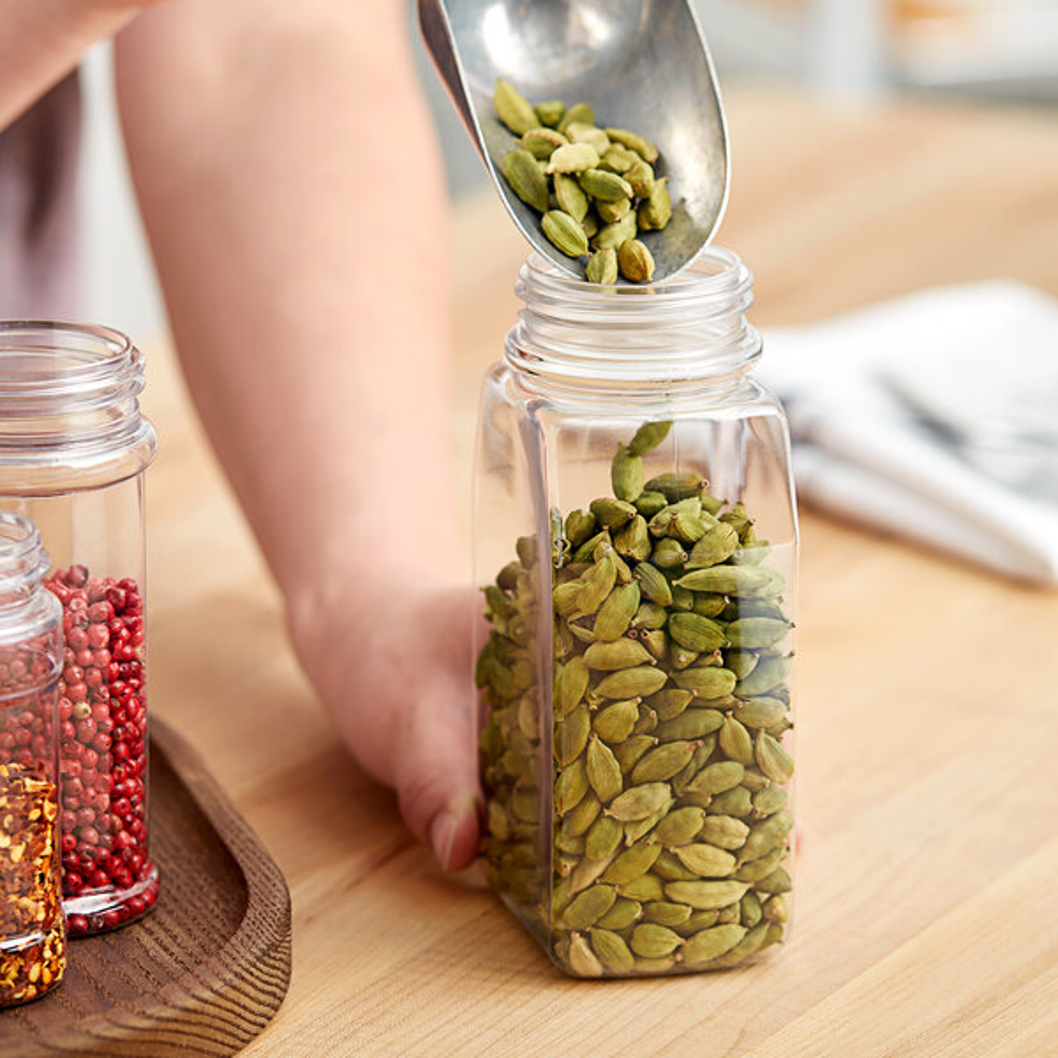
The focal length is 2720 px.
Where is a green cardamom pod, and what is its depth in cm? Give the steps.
Position in the image: (706, 893)
Endpoints: (665, 893), (745, 893)
Apparent size = 745 − 665 = 80 px
Physical size ≈ 1.6 cm
Distance from the camera = focal length × physical size / apparent size = 2720 × 1.6 / 80 = 54.4 cm
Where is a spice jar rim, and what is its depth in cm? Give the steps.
Position in the image: (637, 327)
Endpoints: (510, 332), (750, 323)
Apparent size = √((750 − 510)² + (332 − 323)²) = 240 px
Physical size ≈ 4.8 cm
Distance from the camera = focal length × physical size / apparent size = 2720 × 4.8 / 240 = 54.4 cm
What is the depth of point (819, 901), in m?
0.595
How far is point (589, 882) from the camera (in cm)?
54.9
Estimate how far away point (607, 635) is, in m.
0.536
